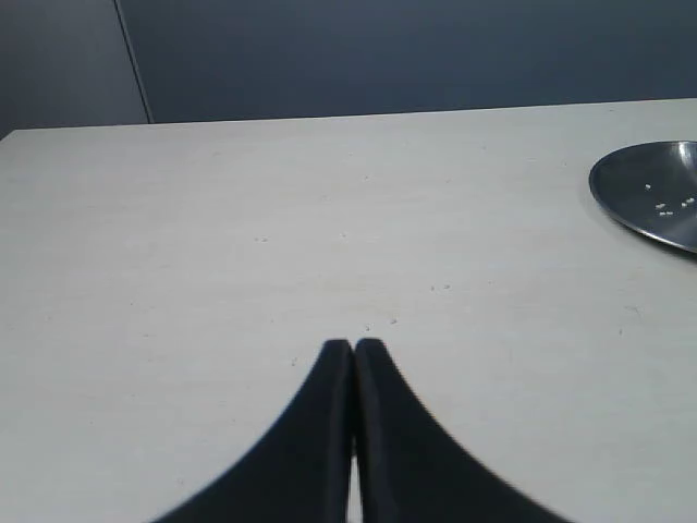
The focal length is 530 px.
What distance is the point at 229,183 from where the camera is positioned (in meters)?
0.55

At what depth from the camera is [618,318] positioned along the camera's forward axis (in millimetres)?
365

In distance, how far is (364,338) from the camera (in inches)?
14.12

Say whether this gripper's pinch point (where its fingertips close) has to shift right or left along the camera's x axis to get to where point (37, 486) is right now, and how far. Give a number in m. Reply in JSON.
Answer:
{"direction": "left", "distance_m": 0.163}

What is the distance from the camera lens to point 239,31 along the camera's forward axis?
833 mm

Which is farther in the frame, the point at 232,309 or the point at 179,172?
the point at 179,172

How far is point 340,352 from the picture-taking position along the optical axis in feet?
0.35

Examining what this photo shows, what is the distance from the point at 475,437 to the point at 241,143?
44.1cm

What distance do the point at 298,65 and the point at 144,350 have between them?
2.002ft

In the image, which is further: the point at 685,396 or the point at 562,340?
the point at 562,340

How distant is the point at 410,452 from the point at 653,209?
47.7 centimetres

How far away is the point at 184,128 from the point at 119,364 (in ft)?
1.29

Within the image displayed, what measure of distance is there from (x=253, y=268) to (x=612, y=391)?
10.37 inches

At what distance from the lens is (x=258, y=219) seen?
0.49 meters

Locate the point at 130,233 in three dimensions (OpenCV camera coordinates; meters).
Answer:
(-0.191, -0.003, 0.477)

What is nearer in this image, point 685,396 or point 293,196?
point 685,396

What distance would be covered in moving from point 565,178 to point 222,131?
0.40 m

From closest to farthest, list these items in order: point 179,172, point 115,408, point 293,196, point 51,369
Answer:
point 115,408, point 51,369, point 293,196, point 179,172

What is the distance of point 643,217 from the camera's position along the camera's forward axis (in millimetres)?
460

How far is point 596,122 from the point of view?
631mm

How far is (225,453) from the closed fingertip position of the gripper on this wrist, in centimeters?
20.4

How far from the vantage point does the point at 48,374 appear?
0.35 metres

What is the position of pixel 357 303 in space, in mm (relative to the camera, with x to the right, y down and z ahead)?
(8, 48, 388)

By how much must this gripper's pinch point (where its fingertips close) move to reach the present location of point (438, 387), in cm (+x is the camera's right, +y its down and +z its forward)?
(5.4, 5.8, 20.4)

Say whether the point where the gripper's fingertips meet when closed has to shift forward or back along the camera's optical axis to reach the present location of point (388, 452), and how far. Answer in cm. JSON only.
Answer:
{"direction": "back", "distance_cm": 4.6}

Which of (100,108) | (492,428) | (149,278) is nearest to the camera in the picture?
(492,428)

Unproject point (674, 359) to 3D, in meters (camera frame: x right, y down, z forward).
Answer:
(0.203, 0.075, 0.334)
